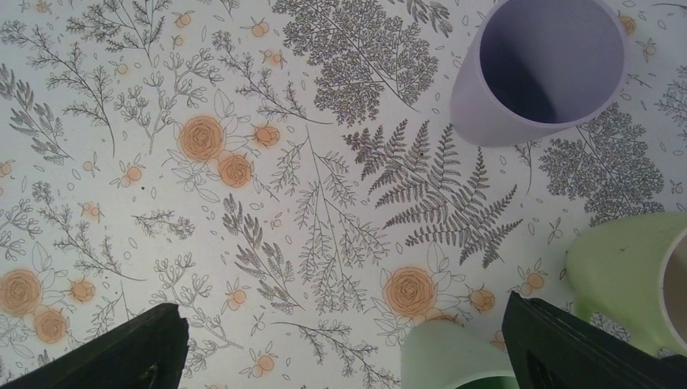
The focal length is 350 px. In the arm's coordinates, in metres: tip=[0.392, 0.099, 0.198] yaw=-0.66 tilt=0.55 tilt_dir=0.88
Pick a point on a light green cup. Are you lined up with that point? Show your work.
Light green cup: at (632, 267)
Spot straight below the gripper: (352, 263)
Offset right in the picture ≈ 0.155 m
Offset up in the picture ≈ 0.004 m
Picture right, in the arm's axes = (cos(yaw), sin(yaw)) = (cos(-0.66), sin(-0.66)) = (0.790, -0.613)
Picture up, in the arm's axes = (-sin(yaw), cos(yaw)) = (0.613, 0.790)
Move = offset right × picture right + offset up × picture up = 0.155 × (0.790, -0.613) + 0.004 × (0.613, 0.790) = (0.125, -0.092) m
New position = tip + move = (0.392, 0.099) + (0.125, -0.092) = (0.517, 0.007) m
Length of the move = √(0.125² + (-0.092)²) = 0.155 m
Lined up (within 0.02 m)? 0.155 ≥ 0.02, so no
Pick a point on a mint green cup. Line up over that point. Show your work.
Mint green cup: at (453, 356)
Spot straight below the gripper: (352, 263)
Offset right in the picture ≈ 0.052 m
Offset up in the picture ≈ -0.042 m
Picture right, in the arm's axes = (cos(yaw), sin(yaw)) = (cos(-0.66), sin(-0.66)) = (0.790, -0.613)
Picture up, in the arm's axes = (-sin(yaw), cos(yaw)) = (0.613, 0.790)
Move = offset right × picture right + offset up × picture up = 0.052 × (0.790, -0.613) + (-0.042) × (0.613, 0.790) = (0.015, -0.065) m
New position = tip + move = (0.392, 0.099) + (0.015, -0.065) = (0.407, 0.034) m
Length of the move = √(0.015² + (-0.065)²) = 0.067 m
Lined up already (within 0.02 m)? 0.067 ≥ 0.02, so no
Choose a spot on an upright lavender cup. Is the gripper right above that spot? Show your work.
Upright lavender cup: at (543, 66)
Spot straight below the gripper: (352, 263)
Offset right in the picture ≈ 0.131 m
Offset up in the picture ≈ 0.135 m
Picture right, in the arm's axes = (cos(yaw), sin(yaw)) = (cos(-0.66), sin(-0.66)) = (0.790, -0.613)
Picture up, in the arm's axes = (-sin(yaw), cos(yaw)) = (0.613, 0.790)
Move = offset right × picture right + offset up × picture up = 0.131 × (0.790, -0.613) + 0.135 × (0.613, 0.790) = (0.186, 0.026) m
New position = tip + move = (0.392, 0.099) + (0.186, 0.026) = (0.578, 0.125) m
Length of the move = √(0.186² + 0.026²) = 0.188 m
Lined up (within 0.02 m)? 0.188 ≥ 0.02, so no
